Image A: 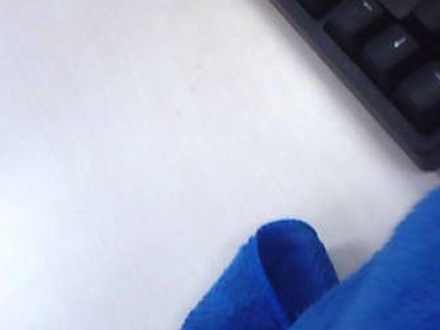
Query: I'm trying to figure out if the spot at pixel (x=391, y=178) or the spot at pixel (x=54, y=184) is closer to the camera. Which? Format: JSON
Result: {"value": "spot at pixel (x=391, y=178)"}
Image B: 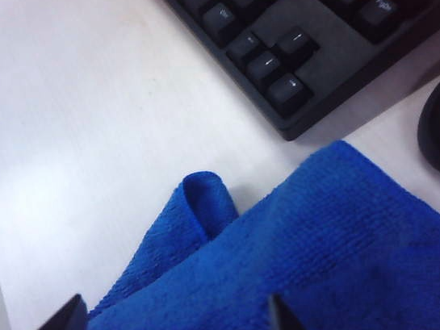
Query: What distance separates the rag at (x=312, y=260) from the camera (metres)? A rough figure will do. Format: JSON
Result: {"value_m": 0.12}
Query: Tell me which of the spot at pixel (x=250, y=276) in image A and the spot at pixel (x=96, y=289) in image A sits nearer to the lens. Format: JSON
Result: {"value": "spot at pixel (x=250, y=276) in image A"}
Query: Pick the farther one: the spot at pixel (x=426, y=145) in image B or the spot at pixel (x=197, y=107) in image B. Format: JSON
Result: {"value": "spot at pixel (x=197, y=107) in image B"}
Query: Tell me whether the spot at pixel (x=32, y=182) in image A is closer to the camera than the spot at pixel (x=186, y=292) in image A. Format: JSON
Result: {"value": false}
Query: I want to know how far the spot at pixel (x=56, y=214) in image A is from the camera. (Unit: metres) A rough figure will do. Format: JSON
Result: {"value_m": 0.26}
